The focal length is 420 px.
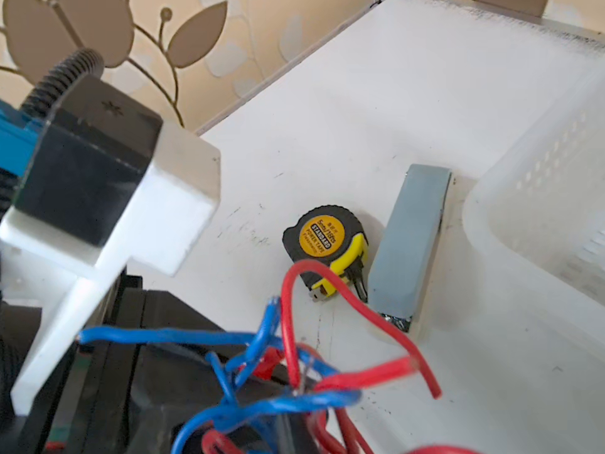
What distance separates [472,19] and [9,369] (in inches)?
24.42

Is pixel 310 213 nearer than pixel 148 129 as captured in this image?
No

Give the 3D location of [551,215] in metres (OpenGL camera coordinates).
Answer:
(0.179, 0.010, -0.358)

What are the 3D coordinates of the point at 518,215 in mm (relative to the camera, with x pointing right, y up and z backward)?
(144, 10, -329)

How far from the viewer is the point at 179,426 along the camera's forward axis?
138mm

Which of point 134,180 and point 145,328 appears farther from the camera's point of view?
point 145,328

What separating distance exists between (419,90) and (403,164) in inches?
4.45

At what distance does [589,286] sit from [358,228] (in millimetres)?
165

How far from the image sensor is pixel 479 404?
334mm

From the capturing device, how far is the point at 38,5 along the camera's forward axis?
41.6 centimetres

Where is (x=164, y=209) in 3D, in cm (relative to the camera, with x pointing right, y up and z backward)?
(-3.4, 0.4, -9.8)

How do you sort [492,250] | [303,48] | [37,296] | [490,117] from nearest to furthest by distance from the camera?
[37,296] → [492,250] → [490,117] → [303,48]

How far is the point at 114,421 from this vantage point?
12.1 centimetres

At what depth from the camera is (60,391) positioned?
0.125 metres

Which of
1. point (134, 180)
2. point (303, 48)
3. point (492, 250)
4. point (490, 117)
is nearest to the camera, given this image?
point (134, 180)

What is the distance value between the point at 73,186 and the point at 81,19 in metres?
0.476

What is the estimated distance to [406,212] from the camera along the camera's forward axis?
36.3cm

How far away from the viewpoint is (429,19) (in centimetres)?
60.0

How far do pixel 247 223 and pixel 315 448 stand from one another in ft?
1.272

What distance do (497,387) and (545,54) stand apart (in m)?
0.356

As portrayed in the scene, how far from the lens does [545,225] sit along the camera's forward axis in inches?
14.12

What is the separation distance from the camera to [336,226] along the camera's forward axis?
15.48 inches
